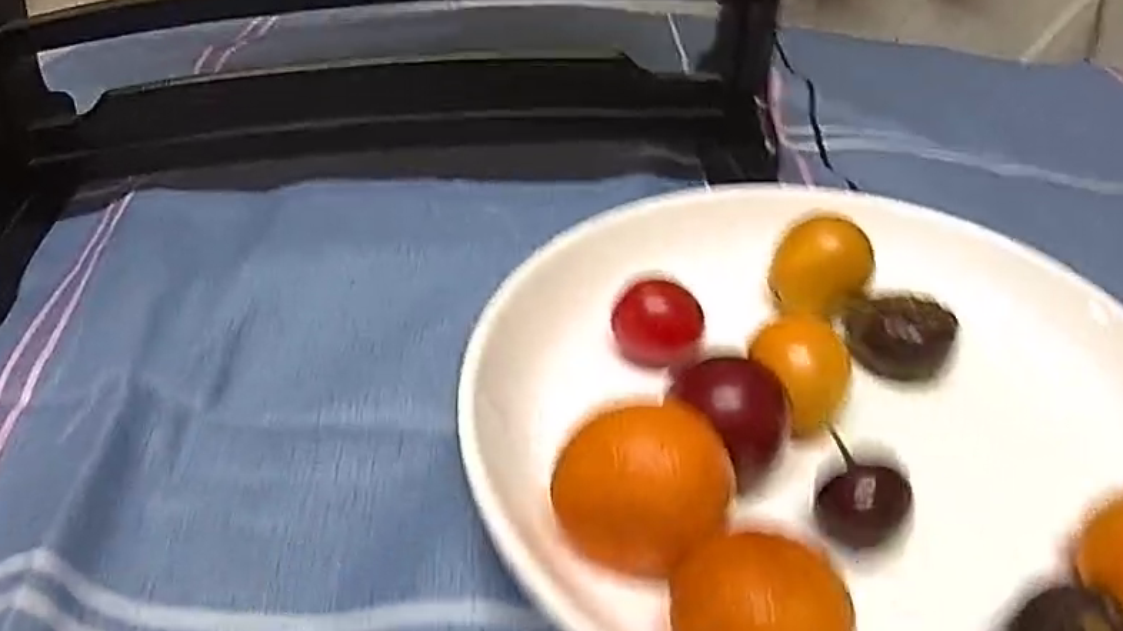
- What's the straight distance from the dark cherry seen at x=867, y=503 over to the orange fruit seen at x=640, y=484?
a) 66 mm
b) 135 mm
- a
